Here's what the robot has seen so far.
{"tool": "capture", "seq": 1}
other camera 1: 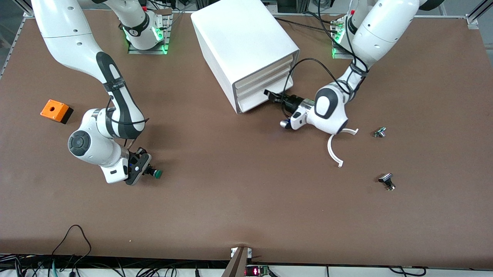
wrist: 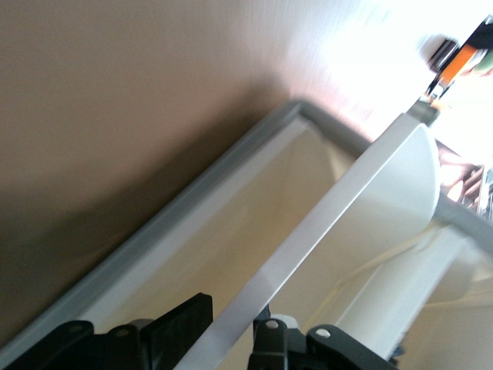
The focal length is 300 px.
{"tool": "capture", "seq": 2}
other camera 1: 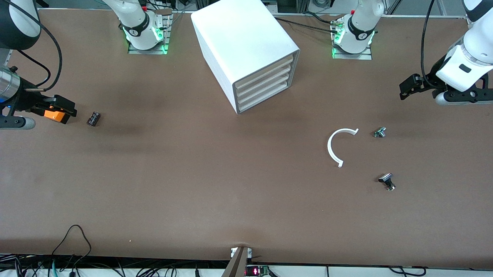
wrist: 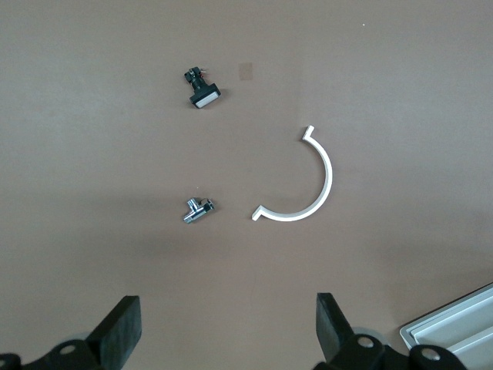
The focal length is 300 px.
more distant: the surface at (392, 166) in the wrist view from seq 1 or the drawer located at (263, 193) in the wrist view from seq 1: The drawer located at (263, 193) in the wrist view from seq 1.
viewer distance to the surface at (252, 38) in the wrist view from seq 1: 144 millimetres.
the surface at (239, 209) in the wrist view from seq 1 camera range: 230 millimetres.
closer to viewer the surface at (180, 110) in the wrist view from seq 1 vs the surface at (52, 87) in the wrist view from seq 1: The surface at (52, 87) in the wrist view from seq 1.
